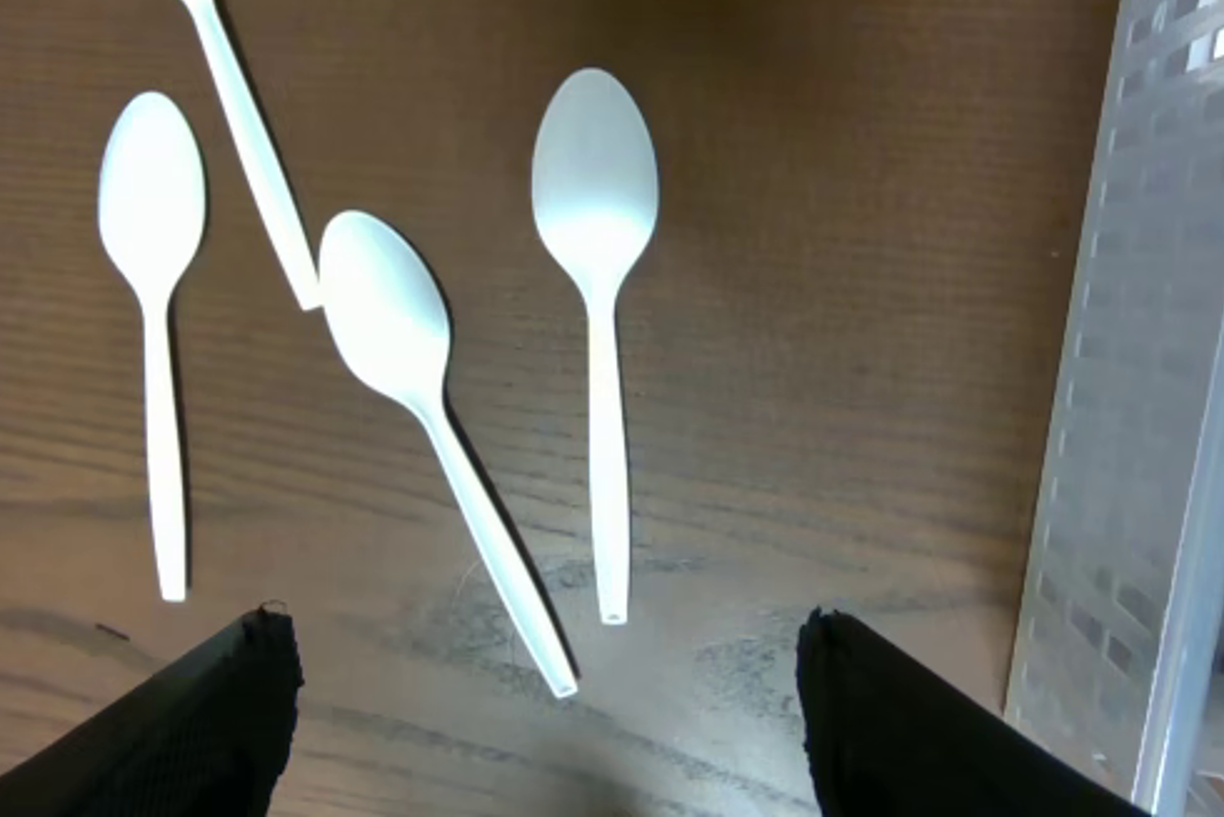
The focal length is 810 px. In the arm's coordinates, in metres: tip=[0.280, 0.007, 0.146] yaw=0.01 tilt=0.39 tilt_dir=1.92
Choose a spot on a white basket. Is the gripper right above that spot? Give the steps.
White basket: at (1185, 495)
Where the gripper would land: (603, 432)
Offset right in the picture: about 0.115 m
Offset up in the picture: about 0.006 m (measured in the arm's xy plane; from this camera angle, the point appears below the landing spot)
Picture right, in the arm's axes = (cos(yaw), sin(yaw)) = (cos(0.01), sin(0.01)) = (1.000, 0.010)
Picture up, in the arm's axes = (-sin(yaw), cos(yaw)) = (-0.010, 1.000)
Move = offset right * picture right + offset up * picture up = 0.115 * (1.000, 0.010) + 0.006 * (-0.010, 1.000) = (0.115, 0.007) m
Goal = tip + move = (0.280, 0.007) + (0.115, 0.007) = (0.395, 0.014) m
Length of the move = sqrt(0.115^2 + 0.007^2) = 0.115 m
Lined up (within 0.02 m)? 0.115 >= 0.02, so no
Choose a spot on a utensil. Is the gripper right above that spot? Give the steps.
Utensil: at (385, 301)
Where the gripper would land: (603, 432)
Offset right in the picture: about -0.069 m
Offset up in the picture: about 0.040 m
Picture right, in the arm's axes = (cos(yaw), sin(yaw)) = (cos(0.01), sin(0.01)) = (1.000, 0.010)
Picture up, in the arm's axes = (-sin(yaw), cos(yaw)) = (-0.010, 1.000)
Move = offset right * picture right + offset up * picture up = -0.069 * (1.000, 0.010) + 0.040 * (-0.010, 1.000) = (-0.069, 0.039) m
Goal = tip + move = (0.280, 0.007) + (-0.069, 0.039) = (0.211, 0.046) m
Length of the move = sqrt((-0.069)^2 + 0.039^2) = 0.079 m
Lined up (within 0.02 m)? 0.079 >= 0.02, so no
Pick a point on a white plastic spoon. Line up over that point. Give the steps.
White plastic spoon: at (151, 176)
Where the gripper would land: (603, 432)
Offset right in the picture: about -0.147 m
Offset up in the picture: about 0.079 m
Picture right, in the arm's axes = (cos(yaw), sin(yaw)) = (cos(0.01), sin(0.01)) = (1.000, 0.010)
Picture up, in the arm's axes = (-sin(yaw), cos(yaw)) = (-0.010, 1.000)
Move = offset right * picture right + offset up * picture up = -0.147 * (1.000, 0.010) + 0.079 * (-0.010, 1.000) = (-0.148, 0.078) m
Goal = tip + move = (0.280, 0.007) + (-0.148, 0.078) = (0.132, 0.085) m
Length of the move = sqrt((-0.148)^2 + 0.078^2) = 0.167 m
Lined up before the move (within 0.02 m)? 0.167 >= 0.02, so no
